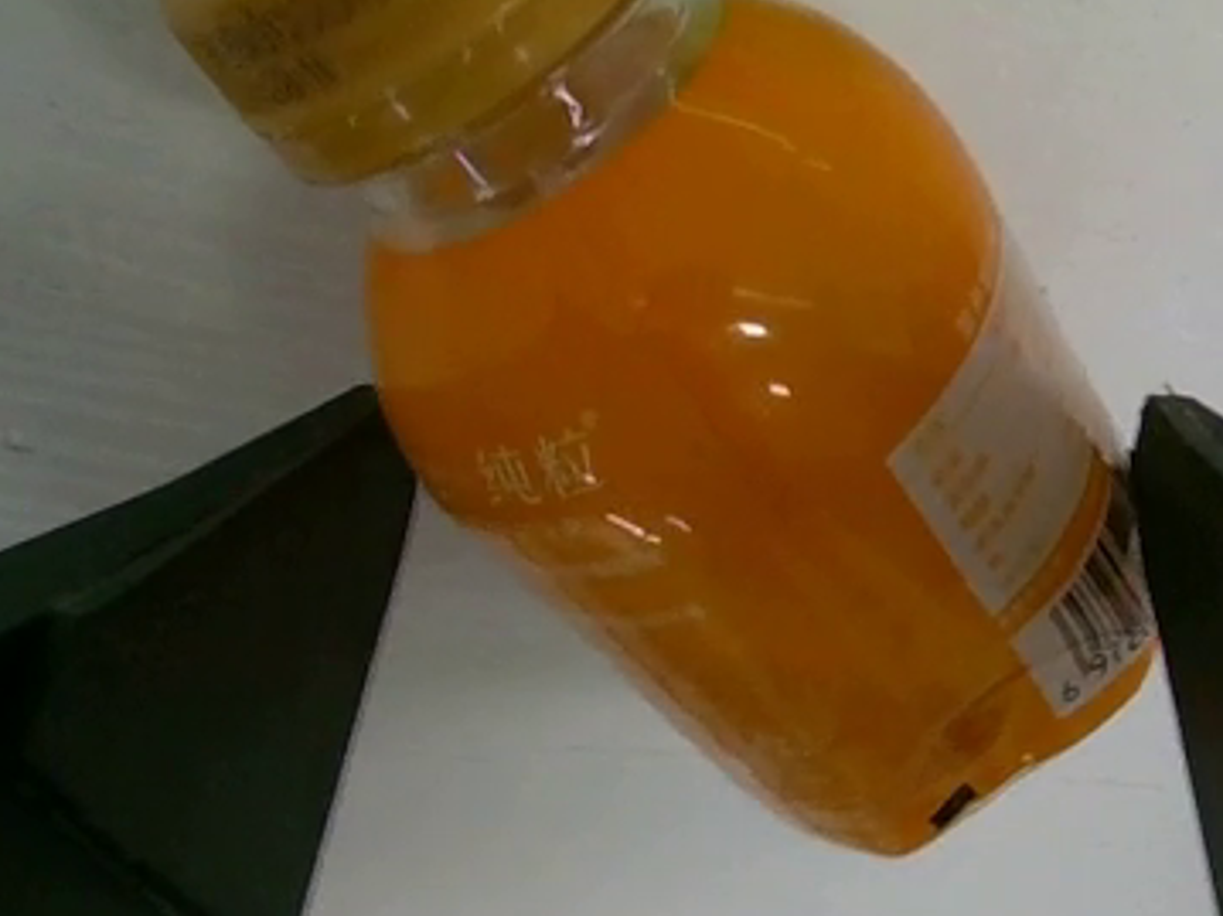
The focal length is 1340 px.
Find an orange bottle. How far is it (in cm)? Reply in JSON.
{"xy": [717, 349], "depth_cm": 11.0}
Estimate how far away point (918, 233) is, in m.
0.12
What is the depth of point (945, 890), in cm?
25.6
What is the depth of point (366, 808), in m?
0.20
